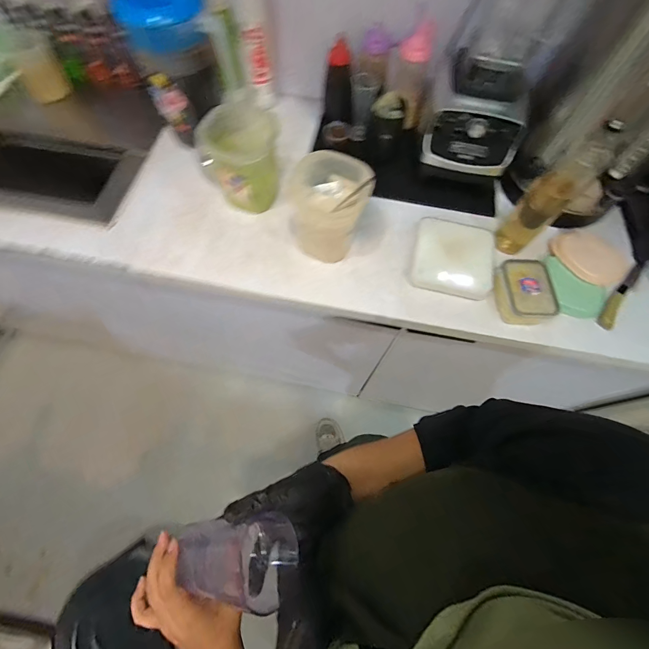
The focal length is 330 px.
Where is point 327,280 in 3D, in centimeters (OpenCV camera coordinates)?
(0.6, -8.8, 65.9)

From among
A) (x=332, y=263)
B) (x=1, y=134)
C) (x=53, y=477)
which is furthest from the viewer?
(x=53, y=477)

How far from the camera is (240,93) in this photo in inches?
31.67

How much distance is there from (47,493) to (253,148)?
1616 millimetres

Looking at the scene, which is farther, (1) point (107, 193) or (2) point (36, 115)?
(2) point (36, 115)

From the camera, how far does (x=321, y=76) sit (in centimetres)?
81.7

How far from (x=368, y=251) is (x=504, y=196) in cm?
36.9

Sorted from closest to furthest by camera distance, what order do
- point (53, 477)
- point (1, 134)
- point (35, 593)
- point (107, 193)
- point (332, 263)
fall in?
point (332, 263), point (107, 193), point (1, 134), point (35, 593), point (53, 477)

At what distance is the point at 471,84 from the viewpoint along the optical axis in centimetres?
63.6

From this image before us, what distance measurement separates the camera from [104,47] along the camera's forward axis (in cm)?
82.2

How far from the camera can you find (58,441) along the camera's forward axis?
141.5 cm

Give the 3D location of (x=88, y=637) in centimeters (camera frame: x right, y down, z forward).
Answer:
(-56.3, 74.7, 79.6)

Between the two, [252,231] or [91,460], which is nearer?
[252,231]

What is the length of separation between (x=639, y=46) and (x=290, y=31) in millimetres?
663

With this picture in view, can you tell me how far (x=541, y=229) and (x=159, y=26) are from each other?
837 mm

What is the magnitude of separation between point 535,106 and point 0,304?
80.08 inches

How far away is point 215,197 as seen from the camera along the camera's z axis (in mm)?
724

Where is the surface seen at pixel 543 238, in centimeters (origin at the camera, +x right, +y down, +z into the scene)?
(46.9, -18.4, 71.4)

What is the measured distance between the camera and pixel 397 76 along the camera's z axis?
0.741 meters

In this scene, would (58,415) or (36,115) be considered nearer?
(36,115)

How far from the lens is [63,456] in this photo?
1.404 metres

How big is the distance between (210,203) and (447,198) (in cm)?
54.7

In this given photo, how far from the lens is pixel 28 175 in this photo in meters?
0.888
